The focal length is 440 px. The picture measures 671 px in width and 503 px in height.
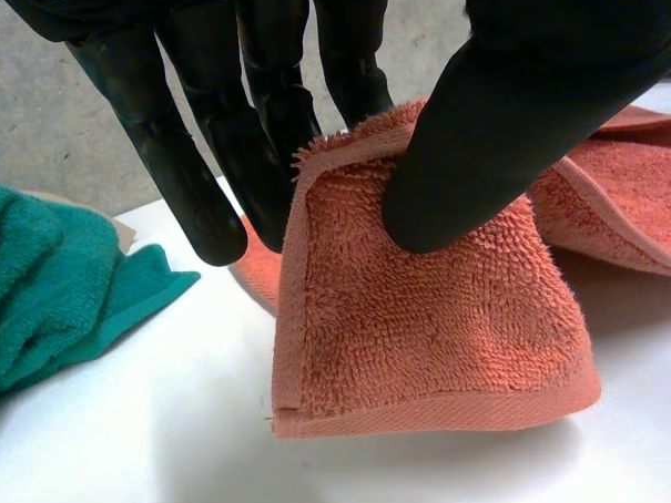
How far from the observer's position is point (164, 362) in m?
0.28

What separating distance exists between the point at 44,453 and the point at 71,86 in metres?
0.51

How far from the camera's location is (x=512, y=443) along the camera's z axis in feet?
0.59

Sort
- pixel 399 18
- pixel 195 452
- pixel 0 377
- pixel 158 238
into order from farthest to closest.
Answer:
pixel 399 18, pixel 158 238, pixel 0 377, pixel 195 452

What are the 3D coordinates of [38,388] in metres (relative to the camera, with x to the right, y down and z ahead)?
(-0.192, 0.089, 0.278)

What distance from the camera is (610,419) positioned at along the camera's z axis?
180 mm

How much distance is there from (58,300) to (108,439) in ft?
0.32

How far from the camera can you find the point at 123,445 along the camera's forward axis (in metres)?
0.22

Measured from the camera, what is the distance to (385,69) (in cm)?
80.1

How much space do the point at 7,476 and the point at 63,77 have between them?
523 millimetres

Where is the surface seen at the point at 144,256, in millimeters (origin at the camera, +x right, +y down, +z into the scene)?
(-162, 4, 369)

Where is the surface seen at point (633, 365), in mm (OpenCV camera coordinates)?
(140, 53, 201)

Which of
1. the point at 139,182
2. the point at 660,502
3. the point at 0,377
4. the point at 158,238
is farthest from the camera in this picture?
the point at 139,182

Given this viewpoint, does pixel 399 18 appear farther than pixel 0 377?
Yes

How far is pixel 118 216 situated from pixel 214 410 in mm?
508

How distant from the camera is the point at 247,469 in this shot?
0.635 feet

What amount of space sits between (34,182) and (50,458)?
0.48 m

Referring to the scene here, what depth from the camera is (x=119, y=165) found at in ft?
2.07

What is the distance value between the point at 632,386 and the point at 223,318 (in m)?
0.24

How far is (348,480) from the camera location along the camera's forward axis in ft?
0.59

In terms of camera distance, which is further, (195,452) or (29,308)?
(29,308)

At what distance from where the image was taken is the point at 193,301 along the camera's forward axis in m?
0.34

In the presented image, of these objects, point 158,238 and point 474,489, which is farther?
point 158,238
